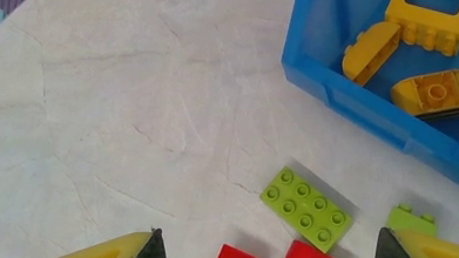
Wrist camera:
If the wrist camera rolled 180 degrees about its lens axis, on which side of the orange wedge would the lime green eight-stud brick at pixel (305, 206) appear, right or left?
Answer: Right.
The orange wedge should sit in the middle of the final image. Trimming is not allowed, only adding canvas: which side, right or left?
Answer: Right.
